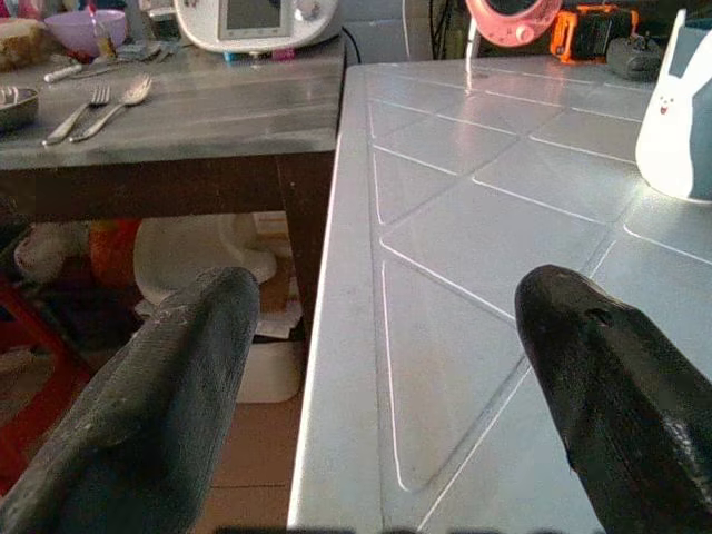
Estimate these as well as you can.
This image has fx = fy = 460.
Report the depth value at point 65,325. [centimetres]
Answer:
115.3
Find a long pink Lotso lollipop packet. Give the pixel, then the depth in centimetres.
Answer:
Not visible.
tabletop visible?
Answer:
Yes.
If I'm looking through this camera, how far away is point 676,458? [centimetres]
Answer:
5.6
